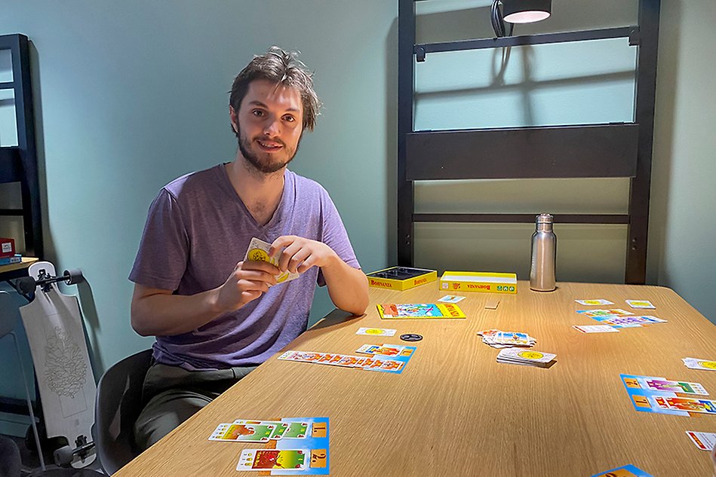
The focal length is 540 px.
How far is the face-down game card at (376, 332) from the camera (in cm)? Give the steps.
Edges: (357, 330), (395, 333)
Actual size ~ 9.2 cm
Apparent size = sqrt((395 - 357)**2 + (333 - 330)**2) = 38 px
Distance from the camera = focal length * actual size / apparent size = 540 * 9.2 / 38 = 130.7 cm
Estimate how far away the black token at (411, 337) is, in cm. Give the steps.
Edges: (399, 337), (422, 337)
Actual size ~ 5.3 cm
Apparent size = 422 - 399 = 23 px
Distance from the camera = focal length * actual size / apparent size = 540 * 5.3 / 23 = 124.4 cm
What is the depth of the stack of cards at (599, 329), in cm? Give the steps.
Edges: (575, 329), (616, 328)
Actual size ~ 9.7 cm
Apparent size = sqrt((616 - 575)**2 + (329 - 328)**2) = 41 px
Distance from the camera = focal length * actual size / apparent size = 540 * 9.7 / 41 = 127.8 cm
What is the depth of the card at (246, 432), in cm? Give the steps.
Edges: (213, 431), (272, 434)
Actual size ~ 8.7 cm
Apparent size = sqrt((272 - 213)**2 + (434 - 431)**2) = 59 px
Distance from the camera = focal length * actual size / apparent size = 540 * 8.7 / 59 = 79.6 cm
